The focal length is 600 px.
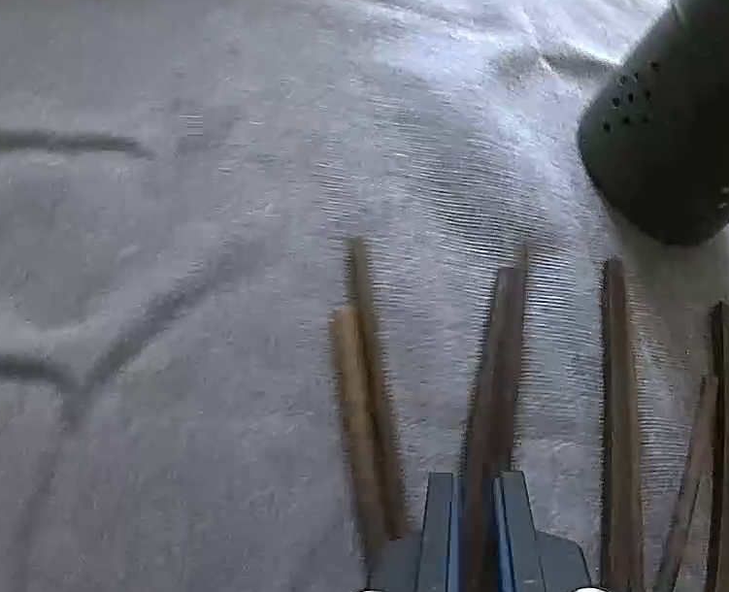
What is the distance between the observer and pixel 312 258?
16.1 centimetres

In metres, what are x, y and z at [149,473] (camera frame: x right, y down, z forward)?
(-0.049, 0.038, 0.124)

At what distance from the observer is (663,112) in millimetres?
171

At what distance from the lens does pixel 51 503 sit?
115 millimetres

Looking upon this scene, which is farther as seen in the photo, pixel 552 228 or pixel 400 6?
pixel 400 6

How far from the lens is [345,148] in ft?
0.599

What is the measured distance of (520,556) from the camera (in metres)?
0.087

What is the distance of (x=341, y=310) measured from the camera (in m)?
0.155

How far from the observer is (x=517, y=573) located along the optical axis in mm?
82

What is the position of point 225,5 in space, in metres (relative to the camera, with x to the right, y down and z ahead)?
(-0.056, -0.110, 0.205)

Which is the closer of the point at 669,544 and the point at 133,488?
the point at 133,488

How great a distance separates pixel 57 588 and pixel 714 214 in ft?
0.750

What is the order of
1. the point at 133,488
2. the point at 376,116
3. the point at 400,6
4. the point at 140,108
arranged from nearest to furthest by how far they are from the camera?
the point at 133,488 < the point at 140,108 < the point at 376,116 < the point at 400,6

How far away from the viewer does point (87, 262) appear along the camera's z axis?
144 mm

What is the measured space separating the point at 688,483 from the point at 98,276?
178mm

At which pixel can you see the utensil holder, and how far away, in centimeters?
(720, 109), 15.4 centimeters

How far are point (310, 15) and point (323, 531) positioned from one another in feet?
0.599

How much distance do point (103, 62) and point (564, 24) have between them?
0.687 ft

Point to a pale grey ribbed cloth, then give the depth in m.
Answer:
(128,80), 0.176 m
